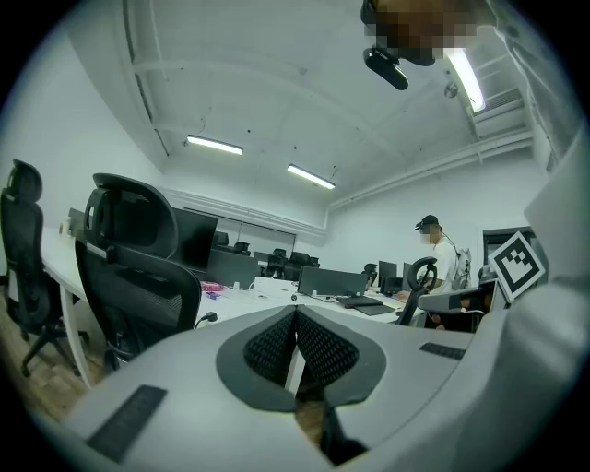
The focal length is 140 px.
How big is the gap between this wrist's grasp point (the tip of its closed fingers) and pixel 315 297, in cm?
113.9

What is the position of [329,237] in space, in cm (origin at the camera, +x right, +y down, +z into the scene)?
(108.0, -0.6, 434.0)

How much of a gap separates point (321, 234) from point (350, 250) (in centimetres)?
123.2

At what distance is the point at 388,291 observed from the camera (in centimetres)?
155.0

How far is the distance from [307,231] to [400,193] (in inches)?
105.78

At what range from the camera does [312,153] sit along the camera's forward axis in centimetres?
293.0

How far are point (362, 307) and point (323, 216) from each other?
145.96 inches

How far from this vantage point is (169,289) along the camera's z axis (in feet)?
0.747

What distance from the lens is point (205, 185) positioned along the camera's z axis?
316.6cm

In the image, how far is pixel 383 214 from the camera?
9.177 ft

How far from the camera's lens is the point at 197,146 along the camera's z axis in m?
2.822

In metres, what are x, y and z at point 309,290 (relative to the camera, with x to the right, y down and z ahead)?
(0.119, 0.460, 1.153)

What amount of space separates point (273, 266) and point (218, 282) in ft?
8.217

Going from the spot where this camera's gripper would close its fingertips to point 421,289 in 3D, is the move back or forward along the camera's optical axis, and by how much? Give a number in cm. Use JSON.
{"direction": "forward", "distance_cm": 33.3}

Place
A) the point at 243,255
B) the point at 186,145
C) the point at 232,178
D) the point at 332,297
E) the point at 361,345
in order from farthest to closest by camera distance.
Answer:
the point at 232,178, the point at 186,145, the point at 332,297, the point at 243,255, the point at 361,345

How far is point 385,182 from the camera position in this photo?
2616 mm

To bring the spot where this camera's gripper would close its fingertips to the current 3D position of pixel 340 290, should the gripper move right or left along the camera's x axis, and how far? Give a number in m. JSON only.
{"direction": "right", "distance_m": 0.430}

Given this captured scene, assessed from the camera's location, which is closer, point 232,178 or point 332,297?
point 332,297

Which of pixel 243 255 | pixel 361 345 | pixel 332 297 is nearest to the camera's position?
pixel 361 345

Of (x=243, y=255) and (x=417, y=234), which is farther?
(x=417, y=234)

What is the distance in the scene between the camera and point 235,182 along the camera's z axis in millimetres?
3460

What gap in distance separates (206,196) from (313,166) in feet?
9.189

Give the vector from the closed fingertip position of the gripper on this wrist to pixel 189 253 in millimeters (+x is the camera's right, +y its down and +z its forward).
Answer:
(-658, 42, 623)

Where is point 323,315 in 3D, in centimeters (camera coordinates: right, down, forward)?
(1.9, 5.3, 8.7)

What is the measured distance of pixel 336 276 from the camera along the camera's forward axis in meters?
1.257

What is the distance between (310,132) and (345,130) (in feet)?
2.234

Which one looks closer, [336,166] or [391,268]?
[391,268]
